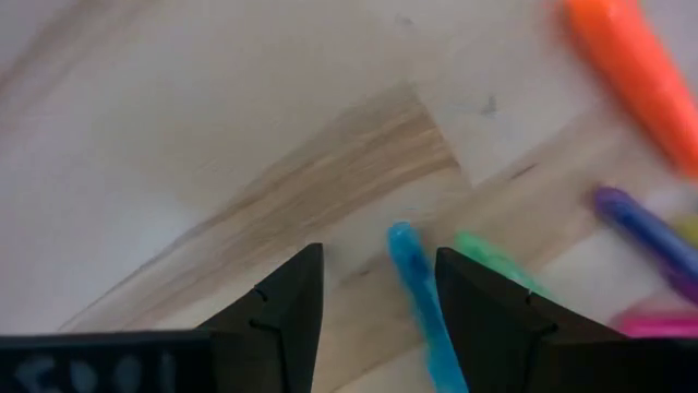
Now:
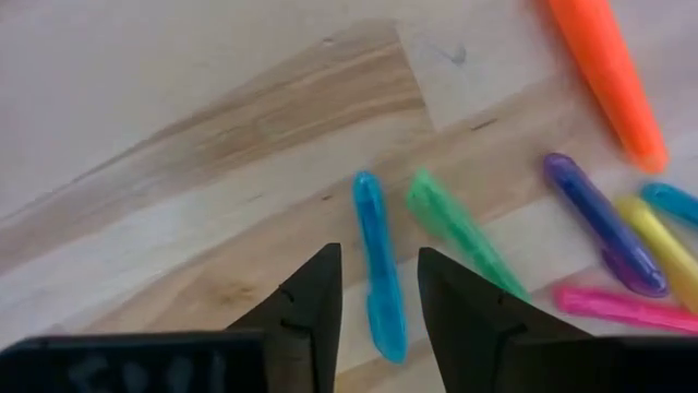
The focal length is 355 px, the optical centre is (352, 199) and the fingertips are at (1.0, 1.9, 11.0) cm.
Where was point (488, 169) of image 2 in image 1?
[533, 215]
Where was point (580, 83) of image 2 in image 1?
[625, 111]
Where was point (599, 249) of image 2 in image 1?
[664, 274]
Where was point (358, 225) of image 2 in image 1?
[404, 288]
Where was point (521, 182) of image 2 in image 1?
[571, 221]
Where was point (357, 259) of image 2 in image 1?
[410, 325]
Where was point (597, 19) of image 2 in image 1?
[640, 45]
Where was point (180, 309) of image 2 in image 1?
out of view
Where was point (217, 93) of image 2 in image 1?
[237, 187]
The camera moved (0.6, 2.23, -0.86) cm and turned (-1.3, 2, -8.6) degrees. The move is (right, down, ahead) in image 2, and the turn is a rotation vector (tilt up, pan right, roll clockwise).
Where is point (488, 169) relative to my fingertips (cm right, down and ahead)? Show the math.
Match in image 1: (533, 215)
Lens distortion: small
Without the rotation = (533, 215) rotated by (1.3, -2, 8.6) degrees = (514, 232)
Disparity in y = 232 - 169 = 63 px
Pixels from centre = 232 - 199 = 33 px
Depth = (focal length * move down - pixels from centre * move ahead) / disparity = (355 * 2.23 - 33 * (-0.86)) / 63 = (791.65 - (-28.38)) / 63 = 820.03 / 63 = 13.0 cm
Right of the camera = (x - centre x) * depth / focal length = (488 - 352) * 13.0 / 355 = 5.0 cm
Down from the camera = (y - centre y) * depth / focal length = (169 - 199) * 13.0 / 355 = -1.1 cm
From the fingertips = (right, down, depth) - fingertips = (5.0, -1.1, 13.0) - (1.0, 1.9, 11.0) = (4.0, -3.0, 2.0) cm
Would the fingertips close on that exact spot? no
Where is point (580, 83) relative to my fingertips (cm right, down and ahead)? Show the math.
Match in image 1: (625, 111)
Lens distortion: small
Without the rotation = (625, 111) rotated by (1.3, -2, 8.6) degrees = (617, 145)
Disparity in y = 145 - 83 = 62 px
Pixels from centre = 145 - 199 = -54 px
Depth = (focal length * move down - pixels from centre * move ahead) / disparity = (355 * 2.23 - (-54) * (-0.86)) / 62 = (791.65 - 46.44) / 62 = 745.21 / 62 = 12.0 cm
Right of the camera = (x - centre x) * depth / focal length = (580 - 352) * 12.0 / 355 = 7.7 cm
Down from the camera = (y - centre y) * depth / focal length = (83 - 199) * 12.0 / 355 = -3.9 cm
From the fingertips = (right, down, depth) - fingertips = (7.7, -3.9, 12.0) - (1.0, 1.9, 11.0) = (6.7, -5.8, 1.0) cm
Would the fingertips close on that exact spot? no
